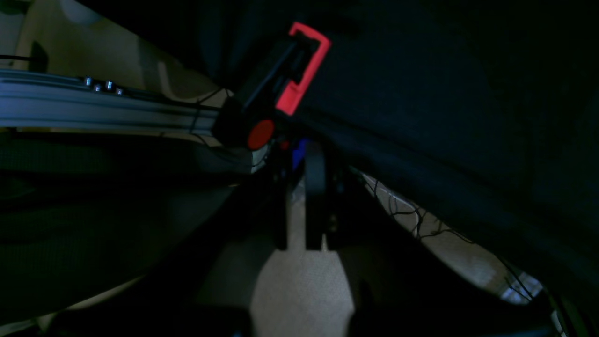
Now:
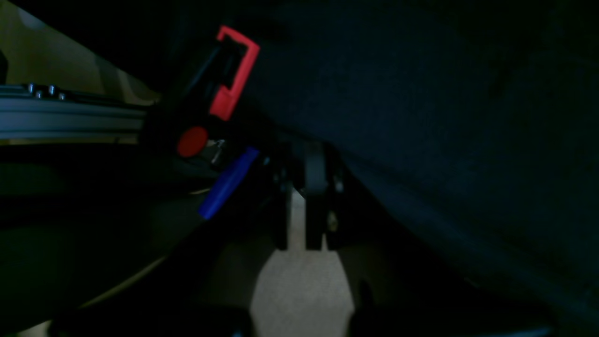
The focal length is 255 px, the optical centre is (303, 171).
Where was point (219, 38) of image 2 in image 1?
[291, 34]
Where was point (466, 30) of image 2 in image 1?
[567, 25]
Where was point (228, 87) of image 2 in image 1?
[296, 82]
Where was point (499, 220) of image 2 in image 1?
[594, 230]
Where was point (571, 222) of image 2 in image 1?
out of view
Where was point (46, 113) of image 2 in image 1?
[104, 106]
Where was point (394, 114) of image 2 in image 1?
[476, 113]
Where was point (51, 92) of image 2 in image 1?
[108, 87]
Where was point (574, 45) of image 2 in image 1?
out of view
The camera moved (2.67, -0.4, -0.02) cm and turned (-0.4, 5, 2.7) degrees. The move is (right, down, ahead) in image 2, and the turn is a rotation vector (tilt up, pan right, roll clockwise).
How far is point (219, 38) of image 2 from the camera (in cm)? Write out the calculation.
Same point in image 1: (291, 34)
Lens distortion: small
Without the rotation = (291, 34) rotated by (0.4, -5, -2.7) degrees = (262, 32)
Shift in x = 262 − 219 = 43 px
Pixels from centre = 262 − 303 = -41 px
Depth = (focal length × move right − pixels from centre × move ahead) / shift = (255 × 2.67 − (-41) × (-0.02)) / 43 = (680.85 − 0.82) / 43 = 680.03 / 43 = 15.8 cm
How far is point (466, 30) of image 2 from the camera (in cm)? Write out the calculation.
Same point in image 1: (567, 25)
Lens distortion: too large to triangulate
Depth ≈ 12.0 cm
